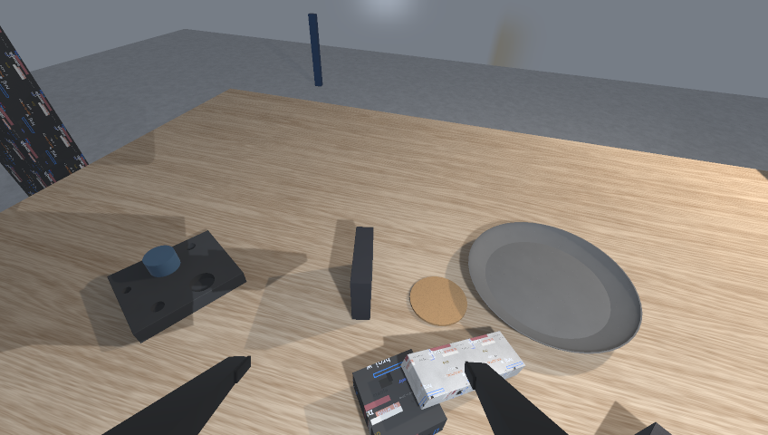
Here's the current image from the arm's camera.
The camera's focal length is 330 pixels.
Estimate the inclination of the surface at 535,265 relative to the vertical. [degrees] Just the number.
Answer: 90
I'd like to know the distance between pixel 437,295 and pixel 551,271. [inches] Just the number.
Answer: 8
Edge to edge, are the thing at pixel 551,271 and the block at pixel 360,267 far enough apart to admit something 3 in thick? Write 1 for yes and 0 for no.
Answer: 1
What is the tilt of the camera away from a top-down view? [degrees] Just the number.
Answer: 49
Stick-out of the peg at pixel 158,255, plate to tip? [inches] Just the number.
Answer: 1
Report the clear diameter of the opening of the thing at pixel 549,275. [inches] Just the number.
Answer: 10
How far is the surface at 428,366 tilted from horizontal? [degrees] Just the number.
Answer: 17
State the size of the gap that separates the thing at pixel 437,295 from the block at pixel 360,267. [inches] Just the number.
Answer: 2
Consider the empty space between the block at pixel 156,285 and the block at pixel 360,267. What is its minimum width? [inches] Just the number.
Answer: 7
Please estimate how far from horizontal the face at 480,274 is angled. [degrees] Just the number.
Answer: 27
